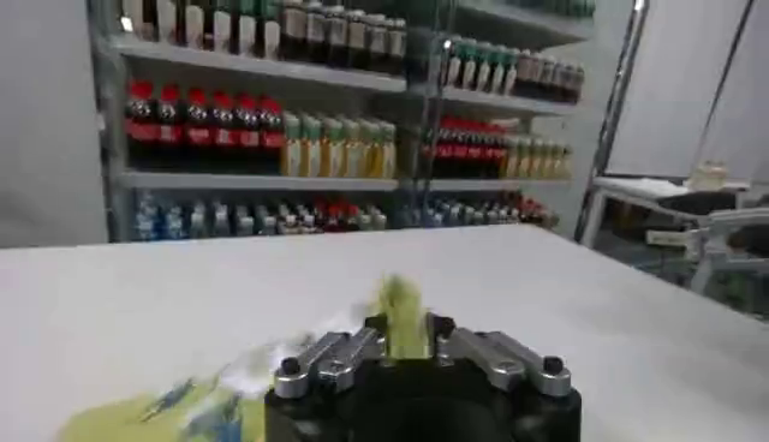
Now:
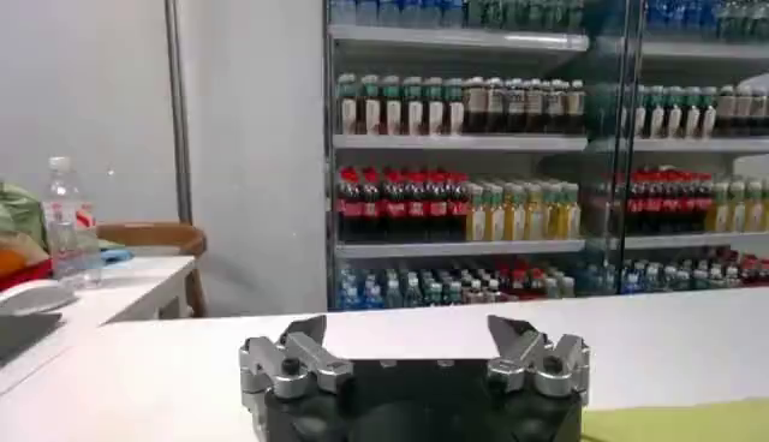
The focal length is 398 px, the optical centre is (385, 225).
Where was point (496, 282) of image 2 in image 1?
[312, 218]
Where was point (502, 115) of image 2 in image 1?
[323, 45]
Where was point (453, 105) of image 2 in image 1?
[268, 24]
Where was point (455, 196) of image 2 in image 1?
[269, 126]
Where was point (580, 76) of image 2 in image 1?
[404, 15]
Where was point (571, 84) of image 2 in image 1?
[394, 22]
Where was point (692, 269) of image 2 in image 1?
[487, 210]
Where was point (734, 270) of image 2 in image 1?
[516, 212]
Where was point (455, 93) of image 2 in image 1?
[271, 10]
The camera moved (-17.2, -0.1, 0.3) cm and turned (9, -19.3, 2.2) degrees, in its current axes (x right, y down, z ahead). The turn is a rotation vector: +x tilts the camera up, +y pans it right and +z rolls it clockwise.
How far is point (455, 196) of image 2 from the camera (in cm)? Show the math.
Same point in image 1: (269, 126)
Lens distortion: small
Without the rotation = (269, 126) rotated by (-9, 19.3, -2.2) degrees = (405, 195)
Disparity in x = 405 − 455 = -50 px
Pixels from centre = 405 − 385 = 20 px
Depth = (focal length × move right − pixels from centre × move ahead) / disparity = (398 × (-17.2) − 20 × 0.3) / (-50) = (-6845.6 − 6) / (-50) = -6851.6 / (-50) = 137.0 cm
